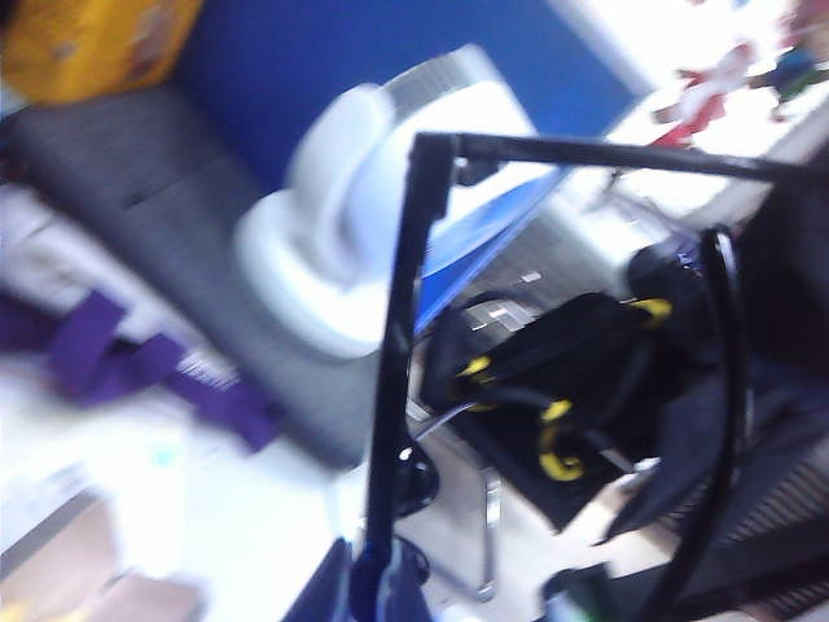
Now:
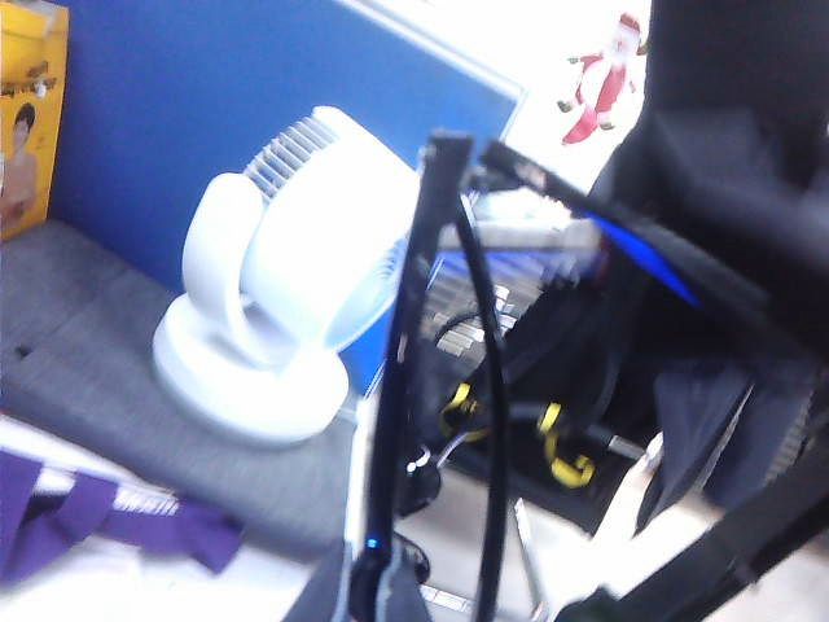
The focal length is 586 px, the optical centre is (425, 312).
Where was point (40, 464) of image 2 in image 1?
[129, 307]
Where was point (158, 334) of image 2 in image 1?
[247, 222]
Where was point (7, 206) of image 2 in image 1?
[137, 59]
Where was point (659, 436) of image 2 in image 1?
[650, 458]
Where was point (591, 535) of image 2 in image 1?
[558, 531]
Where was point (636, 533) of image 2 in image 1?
[598, 543]
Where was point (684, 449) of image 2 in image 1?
[671, 476]
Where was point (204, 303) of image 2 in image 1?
[304, 205]
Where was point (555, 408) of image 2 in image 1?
[564, 404]
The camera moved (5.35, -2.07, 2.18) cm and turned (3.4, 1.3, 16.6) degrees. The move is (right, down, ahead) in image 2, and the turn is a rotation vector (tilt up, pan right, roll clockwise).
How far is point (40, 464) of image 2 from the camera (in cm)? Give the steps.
Match in image 1: (129, 307)
Lens distortion: small
With the camera's turn undone = (129, 307) rotated by (-3.4, -1.3, -16.6) degrees = (127, 430)
Parallax in x = 127 - 40 = 87 px
Pixels from centre = 127 - 425 = -298 px
Depth = (focal length * move right - pixels from centre * move ahead) / parallax = (586 * 5.35 - (-298) * 2.18) / 87 = (3135.1 - (-649.64)) / 87 = 3784.74 / 87 = 43.5 cm
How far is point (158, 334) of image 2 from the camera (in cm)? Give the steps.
Match in image 1: (247, 222)
Lens distortion: small
With the camera's turn undone = (247, 222) rotated by (-3.4, -1.3, -16.6) degrees = (220, 313)
Parallax in x = 220 - 158 = 62 px
Pixels from centre = 220 - 425 = -205 px
Depth = (focal length * move right - pixels from centre * move ahead) / parallax = (586 * 5.35 - (-205) * 2.18) / 62 = (3135.1 - (-446.9)) / 62 = 3582 / 62 = 57.8 cm
